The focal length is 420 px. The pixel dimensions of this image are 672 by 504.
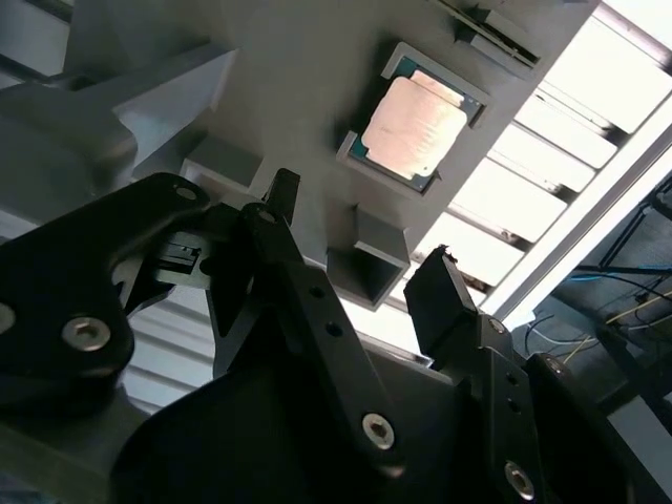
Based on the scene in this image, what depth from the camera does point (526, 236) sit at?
265mm

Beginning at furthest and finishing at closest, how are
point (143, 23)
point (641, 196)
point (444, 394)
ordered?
point (641, 196) → point (143, 23) → point (444, 394)

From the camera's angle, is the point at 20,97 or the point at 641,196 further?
the point at 641,196

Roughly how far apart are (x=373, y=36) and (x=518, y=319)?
216 mm

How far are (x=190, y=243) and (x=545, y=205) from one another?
225 millimetres

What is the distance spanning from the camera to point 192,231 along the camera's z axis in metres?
0.10

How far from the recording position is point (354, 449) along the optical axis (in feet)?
0.19

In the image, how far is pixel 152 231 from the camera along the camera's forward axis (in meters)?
0.09

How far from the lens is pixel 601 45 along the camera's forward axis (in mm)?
206

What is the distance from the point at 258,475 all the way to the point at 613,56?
0.25m

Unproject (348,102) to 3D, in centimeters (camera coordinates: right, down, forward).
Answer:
(0.7, -7.7, 21.7)

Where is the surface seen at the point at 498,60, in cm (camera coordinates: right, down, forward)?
(7.3, -8.5, 18.4)

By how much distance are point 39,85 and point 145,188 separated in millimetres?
32

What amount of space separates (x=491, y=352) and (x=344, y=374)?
0.155 ft

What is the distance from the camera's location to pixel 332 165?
23.5 centimetres

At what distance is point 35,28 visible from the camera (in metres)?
0.21

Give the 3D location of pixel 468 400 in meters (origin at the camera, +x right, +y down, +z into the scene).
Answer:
(0.029, 0.032, 0.089)

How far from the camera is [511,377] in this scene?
0.307 feet

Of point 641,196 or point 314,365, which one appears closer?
point 314,365

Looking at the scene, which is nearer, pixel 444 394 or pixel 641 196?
pixel 444 394

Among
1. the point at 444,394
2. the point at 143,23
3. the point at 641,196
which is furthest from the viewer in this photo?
the point at 641,196

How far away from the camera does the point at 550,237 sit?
26.5 centimetres
